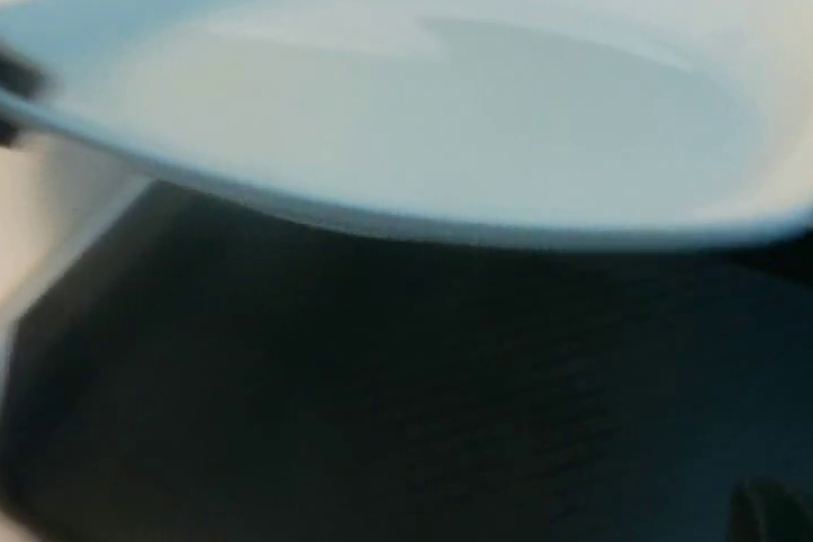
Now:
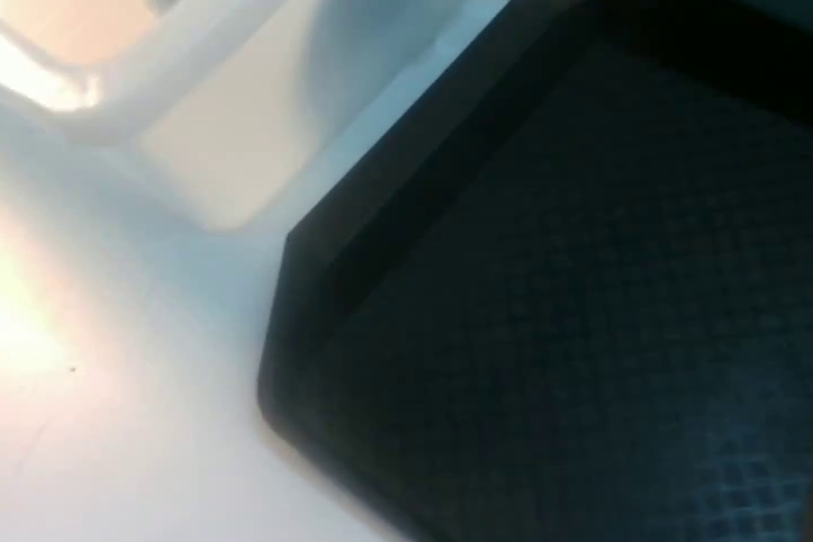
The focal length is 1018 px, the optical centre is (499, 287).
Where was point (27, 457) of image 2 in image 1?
out of view
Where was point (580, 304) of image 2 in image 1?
[303, 359]
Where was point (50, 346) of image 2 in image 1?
out of view
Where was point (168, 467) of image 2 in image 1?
out of view
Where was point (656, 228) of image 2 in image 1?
[369, 286]
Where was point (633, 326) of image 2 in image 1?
[353, 372]
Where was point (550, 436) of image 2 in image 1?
[279, 481]
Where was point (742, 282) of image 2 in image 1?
[448, 323]
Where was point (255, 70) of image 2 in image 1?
out of view
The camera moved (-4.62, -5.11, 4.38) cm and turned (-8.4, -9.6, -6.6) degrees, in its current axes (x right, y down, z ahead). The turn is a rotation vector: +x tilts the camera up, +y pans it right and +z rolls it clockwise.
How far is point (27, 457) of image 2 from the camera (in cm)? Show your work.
Match in image 1: out of view, so can't triangulate
Estimated depth ≈ 43.6 cm
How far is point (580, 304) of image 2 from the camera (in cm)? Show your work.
Match in image 1: (303, 359)
Lens distortion: small
With the camera's turn undone = (303, 359) rotated by (8.4, 9.6, 6.6) degrees = (477, 197)
Shift in y = 197 − 304 = -107 px
Pixels from centre = 197 − 287 = -90 px
Depth = (focal length × move down − pixels from centre × move ahead) ÷ shift = (1018 × (-5.11) − (-90) × 4.38) ÷ (-107) = (-5201.98 − (-394.2)) ÷ (-107) = -4807.78 ÷ (-107) = 44.9 cm
